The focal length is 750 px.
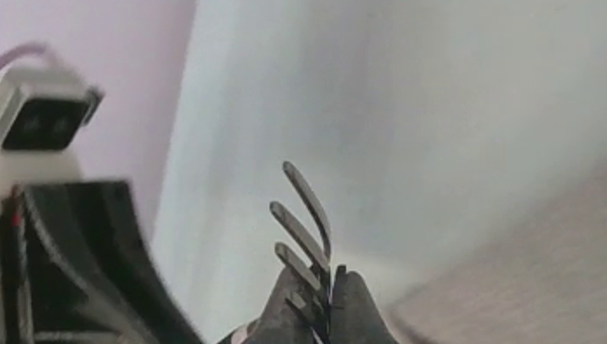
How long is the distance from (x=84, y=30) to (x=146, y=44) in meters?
0.080

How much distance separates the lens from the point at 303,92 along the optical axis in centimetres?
57.1

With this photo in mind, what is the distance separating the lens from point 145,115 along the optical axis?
1.005 m

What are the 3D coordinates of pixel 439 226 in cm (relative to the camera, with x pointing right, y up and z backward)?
(6.8, -2.8, -37.4)

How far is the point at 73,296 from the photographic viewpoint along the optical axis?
1.216 ft

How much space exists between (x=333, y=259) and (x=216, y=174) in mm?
284

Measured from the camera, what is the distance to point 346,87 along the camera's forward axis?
0.503m

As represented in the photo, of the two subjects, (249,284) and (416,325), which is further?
(249,284)

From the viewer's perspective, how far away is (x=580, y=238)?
0.801ft

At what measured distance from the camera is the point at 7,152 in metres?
0.399

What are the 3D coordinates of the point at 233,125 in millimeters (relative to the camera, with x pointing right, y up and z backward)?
(-65, 43, -714)

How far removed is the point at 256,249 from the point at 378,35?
0.214m

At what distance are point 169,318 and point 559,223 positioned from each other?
0.661 ft

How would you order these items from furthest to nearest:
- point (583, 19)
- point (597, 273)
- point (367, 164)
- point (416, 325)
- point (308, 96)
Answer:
point (308, 96) > point (367, 164) > point (416, 325) > point (583, 19) > point (597, 273)

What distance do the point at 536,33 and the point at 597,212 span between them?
120 mm

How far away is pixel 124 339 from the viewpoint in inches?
14.19

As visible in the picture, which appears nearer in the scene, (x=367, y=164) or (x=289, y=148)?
(x=367, y=164)

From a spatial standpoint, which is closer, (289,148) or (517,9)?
(517,9)

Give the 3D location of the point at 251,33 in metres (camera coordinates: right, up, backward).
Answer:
(-0.049, 0.131, -0.722)

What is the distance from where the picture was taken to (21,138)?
397 mm

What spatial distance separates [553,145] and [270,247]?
301 millimetres

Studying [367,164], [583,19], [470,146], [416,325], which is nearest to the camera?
[583,19]

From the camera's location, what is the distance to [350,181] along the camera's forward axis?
47.4cm
